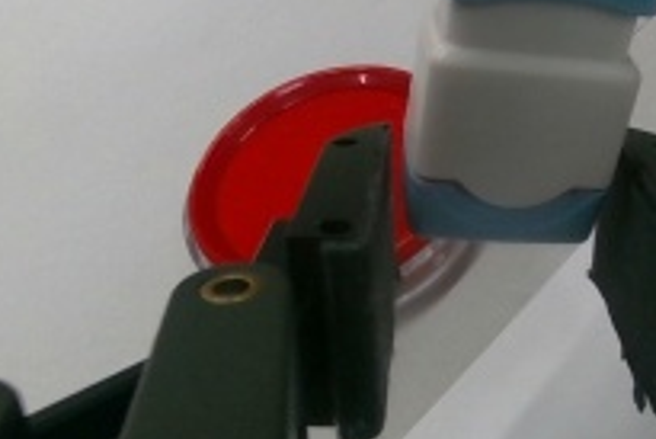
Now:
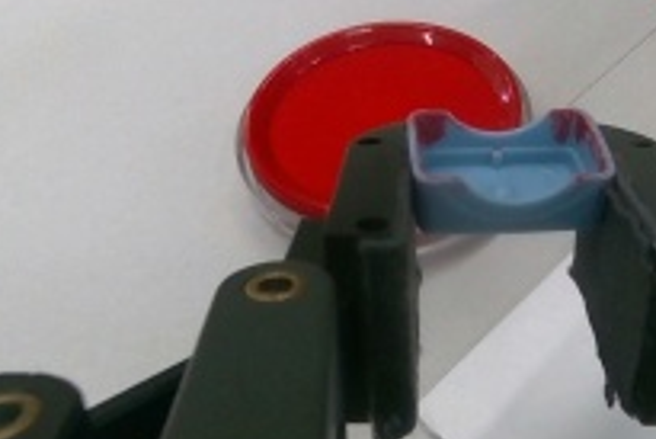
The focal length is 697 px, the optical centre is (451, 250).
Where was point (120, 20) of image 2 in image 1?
[90, 85]
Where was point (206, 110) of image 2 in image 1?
[167, 173]
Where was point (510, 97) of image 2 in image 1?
hidden
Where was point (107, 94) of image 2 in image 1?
[75, 164]
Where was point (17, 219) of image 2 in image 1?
out of view
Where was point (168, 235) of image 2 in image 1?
[125, 311]
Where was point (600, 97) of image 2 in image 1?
hidden
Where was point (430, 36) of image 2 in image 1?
[379, 78]
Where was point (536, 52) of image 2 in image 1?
hidden
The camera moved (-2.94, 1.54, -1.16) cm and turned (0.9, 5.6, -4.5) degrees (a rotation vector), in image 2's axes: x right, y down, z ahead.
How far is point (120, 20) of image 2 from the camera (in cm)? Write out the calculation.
In image 1: (90, 85)
Lens distortion: small
With the camera's turn undone = (90, 85) rotated by (-0.9, -5.6, 4.5) degrees = (15, 55)
Shift in x = 15 - 120 = -105 px
Pixels from centre = 15 - 451 = -436 px
Depth = (focal length * move right - pixels from centre * move ahead) / shift = (697 * (-2.94) - (-436) * (-1.16)) / (-105) = (-2049.18 - 505.76) / (-105) = -2554.94 / (-105) = 24.3 cm
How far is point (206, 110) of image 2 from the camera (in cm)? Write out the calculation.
In image 1: (167, 173)
Lens distortion: small
With the camera's turn undone = (167, 173) rotated by (-0.9, -5.6, 4.5) degrees = (92, 155)
Shift in x = 92 - 206 = -114 px
Pixels from centre = 92 - 451 = -359 px
Depth = (focal length * move right - pixels from centre * move ahead) / shift = (697 * (-2.94) - (-359) * (-1.16)) / (-114) = (-2049.18 - 416.44) / (-114) = -2465.62 / (-114) = 21.6 cm
